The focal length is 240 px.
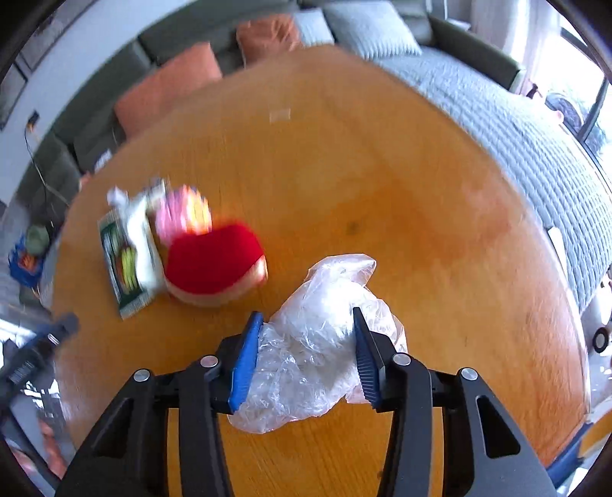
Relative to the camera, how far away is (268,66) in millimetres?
332

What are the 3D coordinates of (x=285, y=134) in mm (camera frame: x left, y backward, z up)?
(23, -237, 138)

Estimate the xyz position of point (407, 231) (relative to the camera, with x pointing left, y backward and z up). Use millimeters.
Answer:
(-79, -170, 20)

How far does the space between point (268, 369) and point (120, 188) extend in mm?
394

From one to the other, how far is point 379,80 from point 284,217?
10.24 inches

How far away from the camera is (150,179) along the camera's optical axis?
0.890ft

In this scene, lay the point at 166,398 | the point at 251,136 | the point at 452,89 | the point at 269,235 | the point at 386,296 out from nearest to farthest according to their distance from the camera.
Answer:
the point at 166,398 < the point at 386,296 < the point at 269,235 < the point at 251,136 < the point at 452,89

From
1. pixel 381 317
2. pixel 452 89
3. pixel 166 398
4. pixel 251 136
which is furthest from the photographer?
pixel 452 89

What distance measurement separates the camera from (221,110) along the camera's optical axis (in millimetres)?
294

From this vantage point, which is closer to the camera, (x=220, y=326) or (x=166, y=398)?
(x=166, y=398)

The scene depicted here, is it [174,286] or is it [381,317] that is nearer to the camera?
[381,317]

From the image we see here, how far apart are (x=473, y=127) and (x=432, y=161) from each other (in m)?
0.561

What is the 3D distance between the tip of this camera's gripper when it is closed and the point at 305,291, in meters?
0.020

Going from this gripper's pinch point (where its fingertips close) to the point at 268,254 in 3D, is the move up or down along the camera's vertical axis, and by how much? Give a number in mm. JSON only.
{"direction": "up", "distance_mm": 39}

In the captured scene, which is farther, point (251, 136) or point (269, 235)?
point (251, 136)

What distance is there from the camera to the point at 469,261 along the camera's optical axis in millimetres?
151

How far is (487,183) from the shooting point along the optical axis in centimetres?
17.0

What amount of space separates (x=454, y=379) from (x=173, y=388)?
0.103 meters

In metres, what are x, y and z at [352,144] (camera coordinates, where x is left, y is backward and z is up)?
(-0.046, -0.212, 0.113)

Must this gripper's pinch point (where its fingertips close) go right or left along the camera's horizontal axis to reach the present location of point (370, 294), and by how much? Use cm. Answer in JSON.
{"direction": "right", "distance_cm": 3.6}

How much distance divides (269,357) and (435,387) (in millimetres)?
74

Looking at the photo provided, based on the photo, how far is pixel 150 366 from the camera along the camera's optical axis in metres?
0.170

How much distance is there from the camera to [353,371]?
0.339 feet

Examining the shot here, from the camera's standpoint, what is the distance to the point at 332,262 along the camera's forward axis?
13.4cm

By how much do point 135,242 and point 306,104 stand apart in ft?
0.829

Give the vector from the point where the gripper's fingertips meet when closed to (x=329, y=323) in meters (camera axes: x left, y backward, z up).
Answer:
(-0.010, 0.022, 0.005)

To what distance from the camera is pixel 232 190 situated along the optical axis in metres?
0.221
